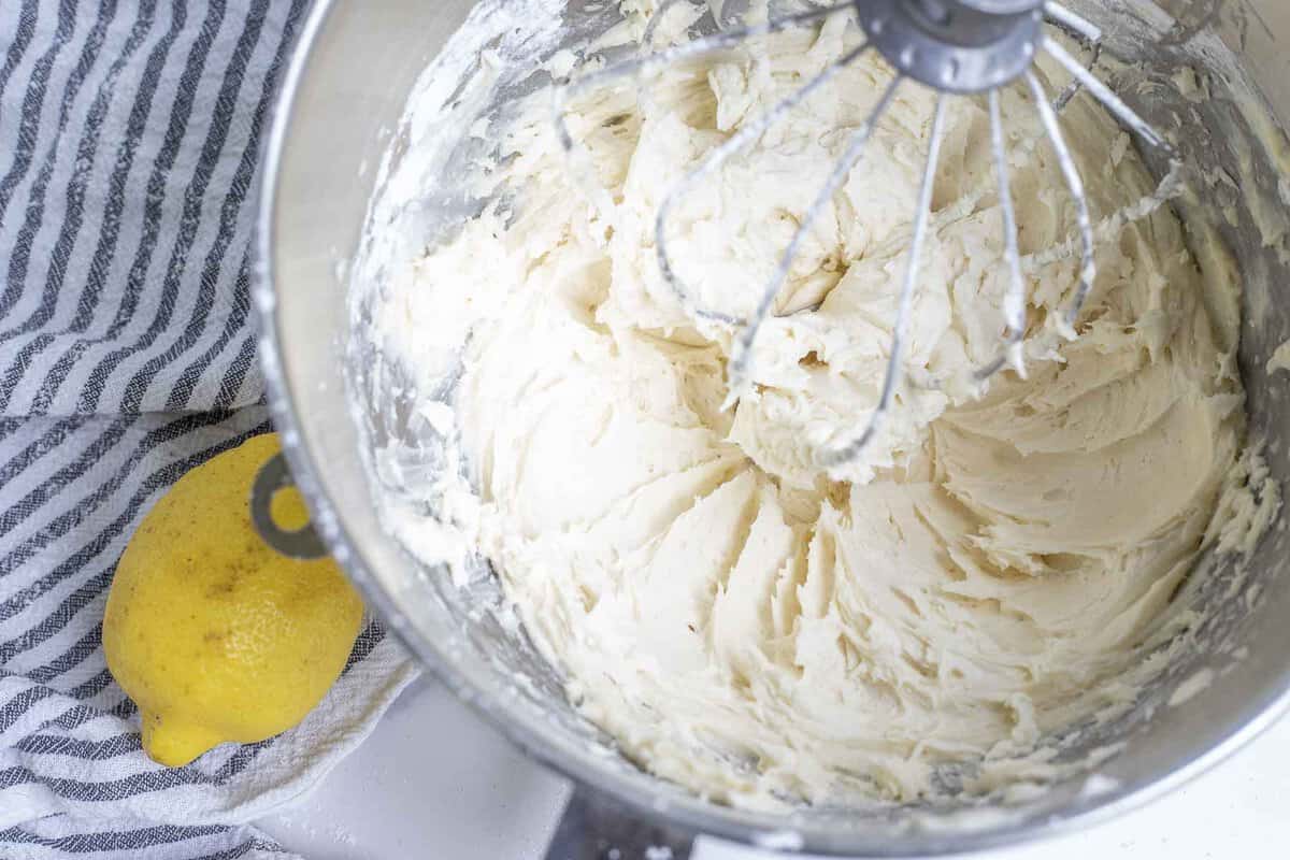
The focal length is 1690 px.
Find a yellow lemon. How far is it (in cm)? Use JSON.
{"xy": [221, 615], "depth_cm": 46.5}
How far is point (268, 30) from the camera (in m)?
0.544
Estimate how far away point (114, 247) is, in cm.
54.7
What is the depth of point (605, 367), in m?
0.516
